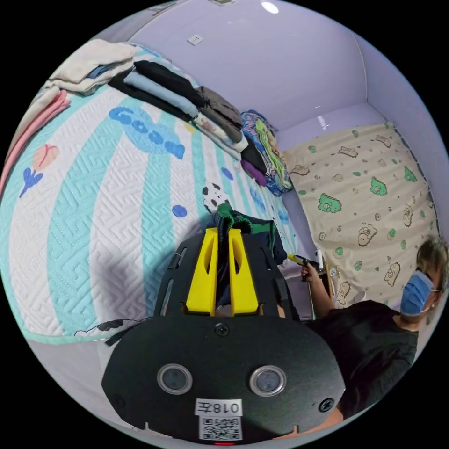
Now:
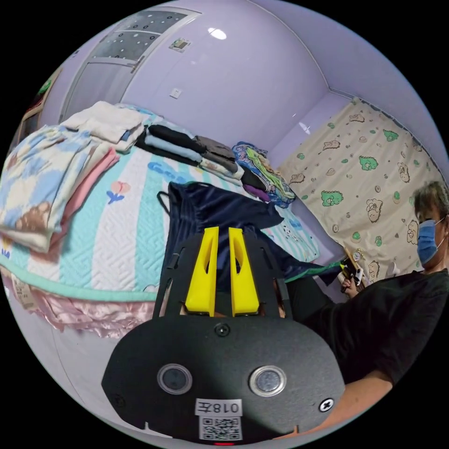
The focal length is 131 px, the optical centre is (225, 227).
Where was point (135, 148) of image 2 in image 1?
[106, 88]
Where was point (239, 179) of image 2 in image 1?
[239, 152]
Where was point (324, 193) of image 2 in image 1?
[324, 196]
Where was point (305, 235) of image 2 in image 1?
[289, 231]
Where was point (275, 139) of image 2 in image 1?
[291, 121]
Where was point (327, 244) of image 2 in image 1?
[307, 246]
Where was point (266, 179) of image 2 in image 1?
[269, 161]
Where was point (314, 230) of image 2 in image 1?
[298, 228]
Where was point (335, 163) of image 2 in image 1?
[346, 171]
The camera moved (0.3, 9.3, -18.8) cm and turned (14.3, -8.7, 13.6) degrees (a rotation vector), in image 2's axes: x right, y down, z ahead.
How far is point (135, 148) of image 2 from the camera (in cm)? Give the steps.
Match in image 1: (106, 88)
Lens distortion: too large to triangulate
Depth ≈ 49.5 cm
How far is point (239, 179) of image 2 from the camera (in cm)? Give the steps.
Match in image 1: (239, 152)
Lens distortion: too large to triangulate
Depth ≈ 105.7 cm
